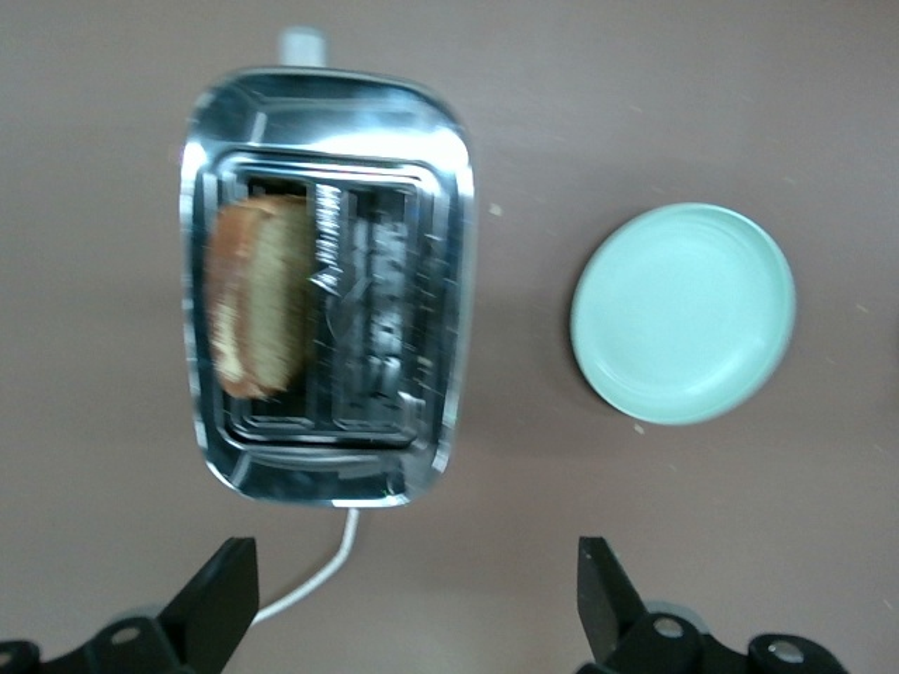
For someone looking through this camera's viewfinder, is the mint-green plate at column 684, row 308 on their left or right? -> right
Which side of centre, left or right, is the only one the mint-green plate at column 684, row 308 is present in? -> right
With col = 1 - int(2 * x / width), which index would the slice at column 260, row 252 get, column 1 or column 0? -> column 1
